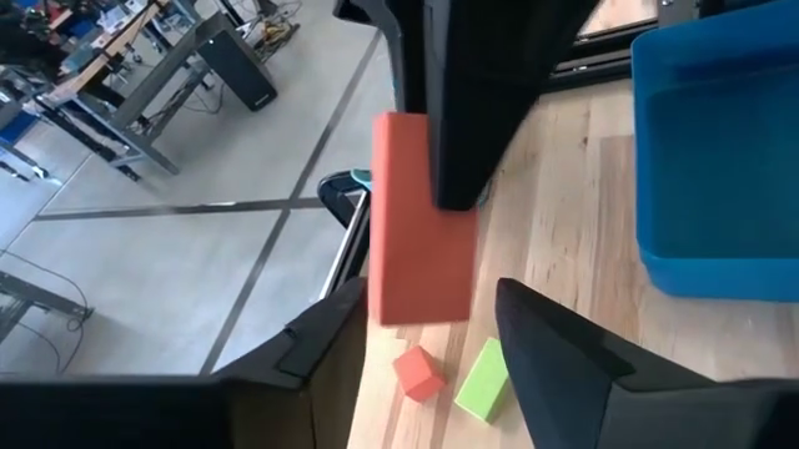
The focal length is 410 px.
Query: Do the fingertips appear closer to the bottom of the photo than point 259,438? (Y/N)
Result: N.
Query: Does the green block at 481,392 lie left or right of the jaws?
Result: right
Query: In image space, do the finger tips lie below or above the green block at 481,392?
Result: Above.
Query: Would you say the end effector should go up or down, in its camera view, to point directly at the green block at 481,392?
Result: down
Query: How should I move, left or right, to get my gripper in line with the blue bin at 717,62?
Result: right
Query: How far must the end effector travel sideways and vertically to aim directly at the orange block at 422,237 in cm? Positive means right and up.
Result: -0.5, 1.8
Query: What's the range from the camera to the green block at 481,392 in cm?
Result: 30.9
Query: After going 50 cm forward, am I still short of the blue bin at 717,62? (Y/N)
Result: N.
